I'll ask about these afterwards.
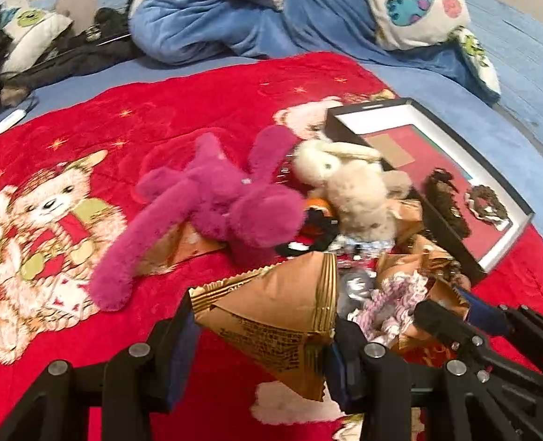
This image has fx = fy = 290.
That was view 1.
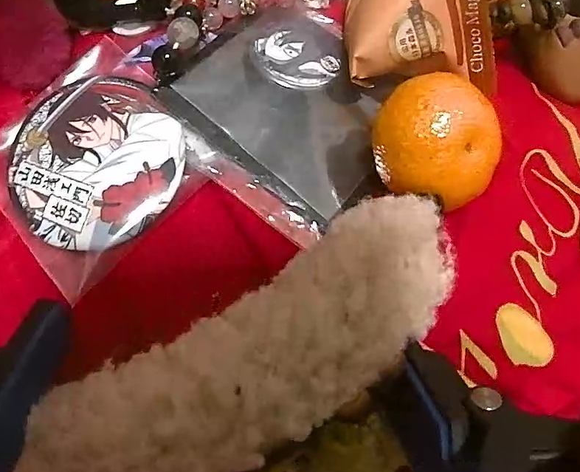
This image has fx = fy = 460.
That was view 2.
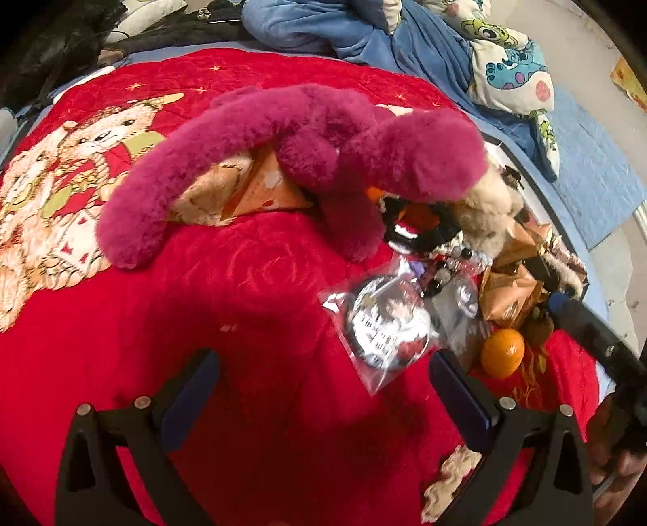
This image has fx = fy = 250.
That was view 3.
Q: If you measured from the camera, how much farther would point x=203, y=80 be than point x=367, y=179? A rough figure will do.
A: 5 inches
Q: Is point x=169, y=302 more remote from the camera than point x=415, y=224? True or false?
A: false
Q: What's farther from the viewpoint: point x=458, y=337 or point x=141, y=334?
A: point x=458, y=337
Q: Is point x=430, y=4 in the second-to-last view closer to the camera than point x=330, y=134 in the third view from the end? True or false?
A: true
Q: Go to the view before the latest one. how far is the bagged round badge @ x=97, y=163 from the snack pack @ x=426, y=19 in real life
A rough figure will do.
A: 4 inches
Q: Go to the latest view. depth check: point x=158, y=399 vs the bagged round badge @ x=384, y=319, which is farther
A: the bagged round badge @ x=384, y=319
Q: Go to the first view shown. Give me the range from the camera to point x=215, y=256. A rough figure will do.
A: 11 inches
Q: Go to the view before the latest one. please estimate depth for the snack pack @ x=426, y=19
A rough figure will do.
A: 5 inches
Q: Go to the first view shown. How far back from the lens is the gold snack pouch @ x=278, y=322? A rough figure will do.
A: 3 inches
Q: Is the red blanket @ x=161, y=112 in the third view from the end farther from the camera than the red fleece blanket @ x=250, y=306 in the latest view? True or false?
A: true
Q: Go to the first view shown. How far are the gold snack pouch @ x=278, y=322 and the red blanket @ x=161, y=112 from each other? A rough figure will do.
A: 18 inches
